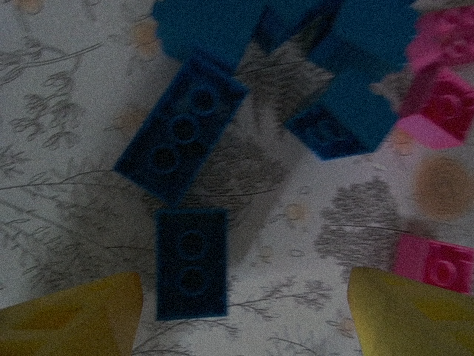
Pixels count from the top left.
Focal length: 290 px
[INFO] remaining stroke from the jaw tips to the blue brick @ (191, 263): 3.2 centimetres
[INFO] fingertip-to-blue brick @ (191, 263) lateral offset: left 2.4 centimetres
